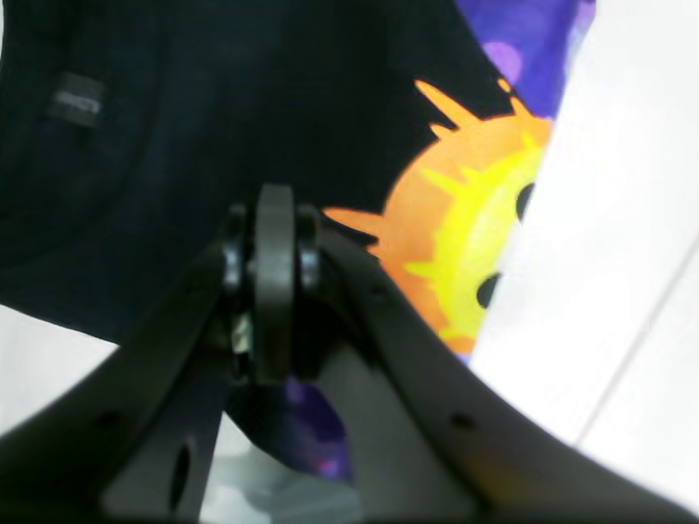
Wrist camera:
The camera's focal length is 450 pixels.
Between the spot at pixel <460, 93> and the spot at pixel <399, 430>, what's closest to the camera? the spot at pixel <399, 430>
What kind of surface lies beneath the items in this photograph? The items rest on a plain white surface.
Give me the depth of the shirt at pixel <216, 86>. about 22cm
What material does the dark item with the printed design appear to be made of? Fabric
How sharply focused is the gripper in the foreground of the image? Blurry and out of focus
